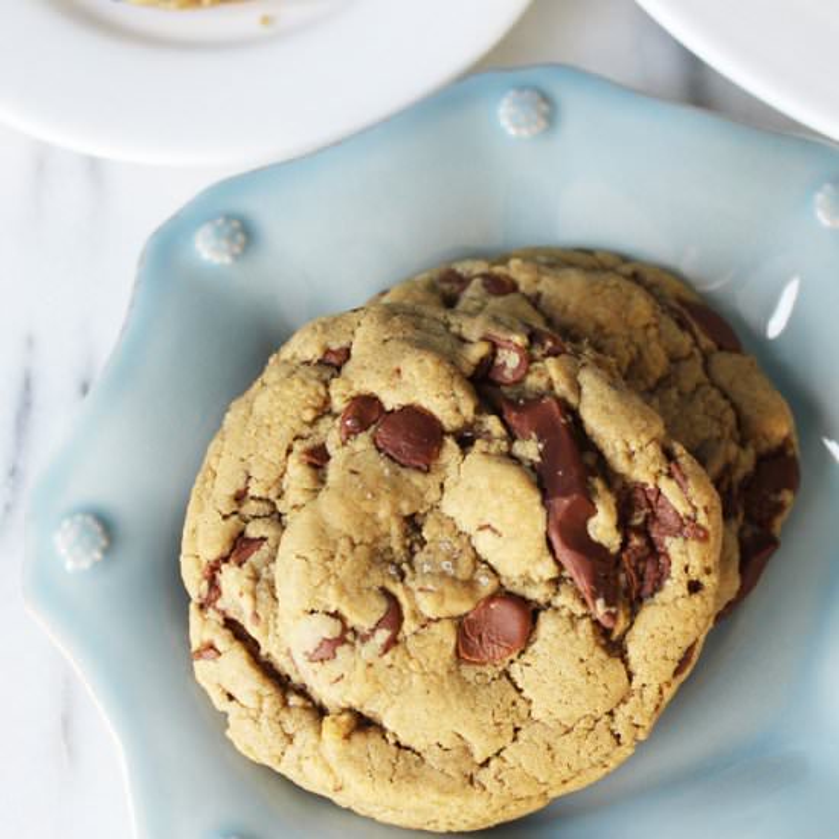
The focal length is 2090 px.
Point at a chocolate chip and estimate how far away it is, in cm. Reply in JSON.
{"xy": [566, 501], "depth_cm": 35.4}
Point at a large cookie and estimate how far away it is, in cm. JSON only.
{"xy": [443, 568], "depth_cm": 36.2}
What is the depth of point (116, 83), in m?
0.427
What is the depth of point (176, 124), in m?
0.422
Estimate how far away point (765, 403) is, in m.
0.402
